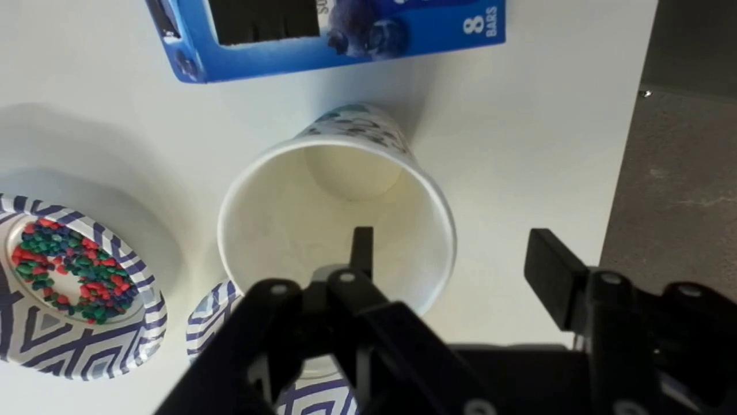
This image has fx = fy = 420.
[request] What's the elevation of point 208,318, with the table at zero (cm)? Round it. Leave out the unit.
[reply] 3
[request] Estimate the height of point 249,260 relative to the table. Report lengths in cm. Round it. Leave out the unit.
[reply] 11
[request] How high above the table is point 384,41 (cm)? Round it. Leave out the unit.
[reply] 4
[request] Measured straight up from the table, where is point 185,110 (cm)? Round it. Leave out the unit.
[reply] 0
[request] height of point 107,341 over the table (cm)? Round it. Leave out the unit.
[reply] 2
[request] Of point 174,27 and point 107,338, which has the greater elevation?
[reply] point 174,27
